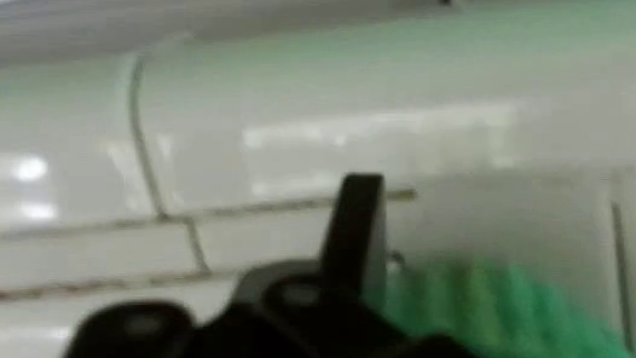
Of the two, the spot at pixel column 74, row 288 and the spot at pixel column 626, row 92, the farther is the spot at pixel column 74, row 288.
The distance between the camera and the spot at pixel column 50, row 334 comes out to 26.7cm.
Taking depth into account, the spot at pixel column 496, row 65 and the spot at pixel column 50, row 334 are 14.6cm apart.
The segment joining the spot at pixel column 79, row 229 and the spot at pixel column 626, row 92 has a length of 15.0cm.
